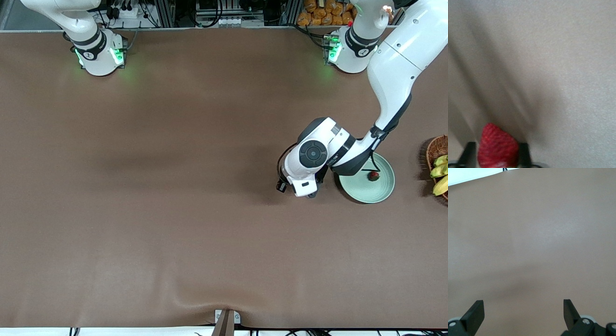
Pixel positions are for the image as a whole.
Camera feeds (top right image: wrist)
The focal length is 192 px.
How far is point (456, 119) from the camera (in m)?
0.15
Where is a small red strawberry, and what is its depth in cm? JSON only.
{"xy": [496, 143], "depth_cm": 13.6}
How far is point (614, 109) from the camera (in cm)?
13.8
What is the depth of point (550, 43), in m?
0.13
